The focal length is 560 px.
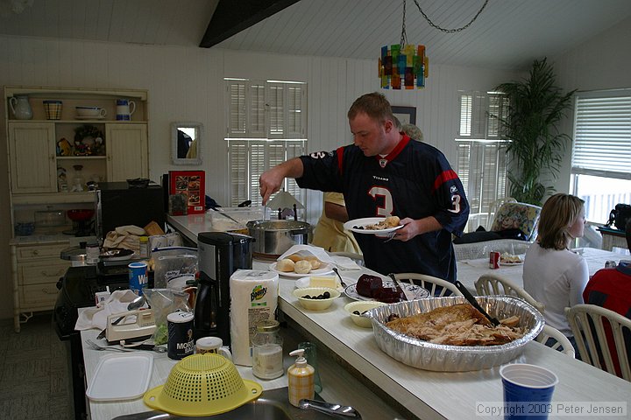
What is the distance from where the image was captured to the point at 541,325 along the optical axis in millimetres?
1331

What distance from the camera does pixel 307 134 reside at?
6.06m

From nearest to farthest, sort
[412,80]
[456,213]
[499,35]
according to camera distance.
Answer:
[456,213] < [412,80] < [499,35]

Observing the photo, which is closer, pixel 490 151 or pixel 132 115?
pixel 132 115

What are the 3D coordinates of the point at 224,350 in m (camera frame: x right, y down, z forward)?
(-0.29, 0.45, 1.79)

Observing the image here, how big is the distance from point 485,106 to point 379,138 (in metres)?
4.96

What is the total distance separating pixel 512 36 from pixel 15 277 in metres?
5.60

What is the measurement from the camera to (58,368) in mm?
4094

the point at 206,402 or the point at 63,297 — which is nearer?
the point at 206,402

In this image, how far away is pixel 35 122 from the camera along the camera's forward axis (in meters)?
4.70

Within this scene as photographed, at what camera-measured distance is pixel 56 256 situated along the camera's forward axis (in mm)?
4746

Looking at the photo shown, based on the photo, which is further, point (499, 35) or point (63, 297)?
point (499, 35)

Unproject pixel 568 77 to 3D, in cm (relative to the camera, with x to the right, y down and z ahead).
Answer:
(311, -164, 691)

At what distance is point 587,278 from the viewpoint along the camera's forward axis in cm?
279

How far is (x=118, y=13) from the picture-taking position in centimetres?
479

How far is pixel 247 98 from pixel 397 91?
1.79 metres

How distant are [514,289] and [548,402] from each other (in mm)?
1783

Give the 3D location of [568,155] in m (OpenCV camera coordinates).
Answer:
(3.20, -0.69, 7.09)

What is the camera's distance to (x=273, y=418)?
5.03ft

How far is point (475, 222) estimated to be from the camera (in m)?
7.21

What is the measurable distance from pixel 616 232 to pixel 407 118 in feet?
8.19

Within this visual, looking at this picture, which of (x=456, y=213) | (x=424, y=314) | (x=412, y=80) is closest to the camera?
(x=424, y=314)

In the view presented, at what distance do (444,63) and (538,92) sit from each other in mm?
1264
